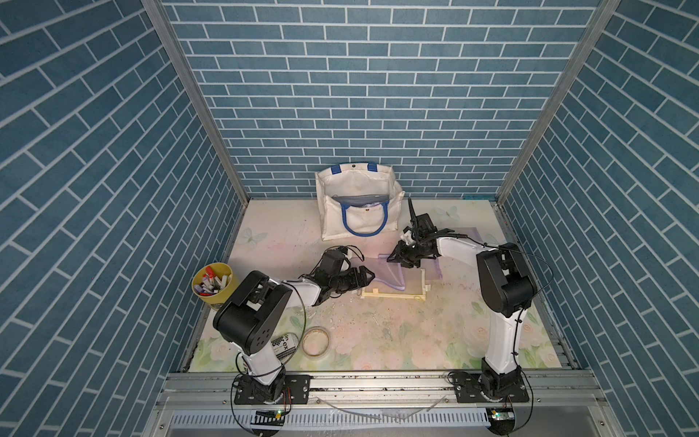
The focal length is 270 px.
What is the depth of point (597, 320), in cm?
75.9
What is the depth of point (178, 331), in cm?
81.8
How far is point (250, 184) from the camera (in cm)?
121.4
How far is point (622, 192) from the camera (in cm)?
68.8
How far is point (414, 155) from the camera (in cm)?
109.8
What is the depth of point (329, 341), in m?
0.82
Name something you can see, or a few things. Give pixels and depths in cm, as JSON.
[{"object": "clear tape roll", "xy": [315, 342], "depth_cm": 83.5}]
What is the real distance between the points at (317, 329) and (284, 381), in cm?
18.4
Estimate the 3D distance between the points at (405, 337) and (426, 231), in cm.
34.4
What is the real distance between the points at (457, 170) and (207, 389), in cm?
116.4
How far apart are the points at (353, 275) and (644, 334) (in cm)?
73.7
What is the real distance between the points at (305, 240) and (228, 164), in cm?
44.7
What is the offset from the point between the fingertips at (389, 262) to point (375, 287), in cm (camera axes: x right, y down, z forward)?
-5.5, 8.2, -3.7
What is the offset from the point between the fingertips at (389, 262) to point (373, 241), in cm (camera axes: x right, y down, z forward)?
-5.5, -6.8, 9.5
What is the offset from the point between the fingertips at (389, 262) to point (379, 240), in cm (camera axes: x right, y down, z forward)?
-3.0, -7.3, 10.2
